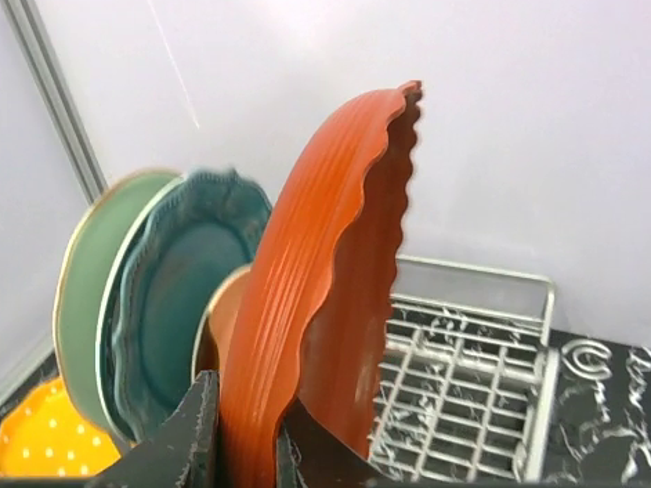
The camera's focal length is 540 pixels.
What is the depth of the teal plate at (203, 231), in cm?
34.6
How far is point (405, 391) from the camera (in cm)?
63.9
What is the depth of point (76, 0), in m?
0.671
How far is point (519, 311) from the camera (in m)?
0.667
